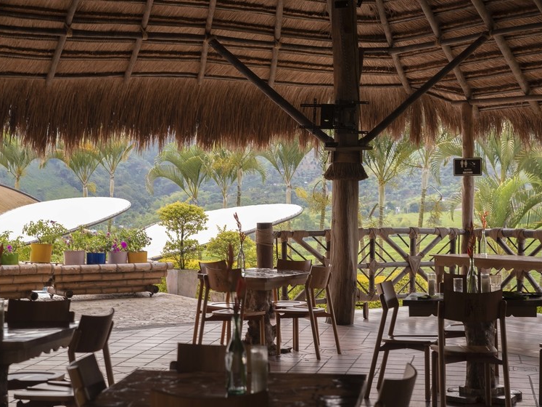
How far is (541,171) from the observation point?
18.3 metres

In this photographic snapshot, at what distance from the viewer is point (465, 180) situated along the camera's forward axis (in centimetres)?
903

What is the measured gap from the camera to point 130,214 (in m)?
33.3

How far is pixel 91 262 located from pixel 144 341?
156 inches

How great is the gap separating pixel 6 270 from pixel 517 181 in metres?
12.1

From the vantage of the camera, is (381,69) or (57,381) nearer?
(57,381)

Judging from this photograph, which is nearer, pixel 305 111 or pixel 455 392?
pixel 455 392

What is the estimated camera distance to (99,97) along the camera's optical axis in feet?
27.4

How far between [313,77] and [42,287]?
4.25 metres

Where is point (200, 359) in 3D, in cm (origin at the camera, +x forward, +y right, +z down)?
(286, -27, 59)

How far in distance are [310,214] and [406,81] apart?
73.3 feet

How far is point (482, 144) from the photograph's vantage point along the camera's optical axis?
1942 cm

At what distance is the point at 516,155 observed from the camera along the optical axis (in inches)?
751

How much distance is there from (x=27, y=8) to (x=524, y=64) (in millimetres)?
5326

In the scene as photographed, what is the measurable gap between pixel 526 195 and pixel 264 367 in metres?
16.1

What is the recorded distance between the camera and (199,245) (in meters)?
13.1

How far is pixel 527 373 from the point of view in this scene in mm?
5462

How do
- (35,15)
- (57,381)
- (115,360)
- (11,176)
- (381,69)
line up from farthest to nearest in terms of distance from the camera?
(11,176) → (381,69) → (35,15) → (115,360) → (57,381)

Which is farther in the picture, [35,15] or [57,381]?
[35,15]

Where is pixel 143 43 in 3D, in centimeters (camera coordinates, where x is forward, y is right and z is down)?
(819, -139, -173)

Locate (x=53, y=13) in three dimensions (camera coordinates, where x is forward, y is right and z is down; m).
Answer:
(7.52, -2.18, -1.90)

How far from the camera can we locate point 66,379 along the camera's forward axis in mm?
3580

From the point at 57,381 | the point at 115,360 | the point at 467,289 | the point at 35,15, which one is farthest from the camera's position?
the point at 35,15
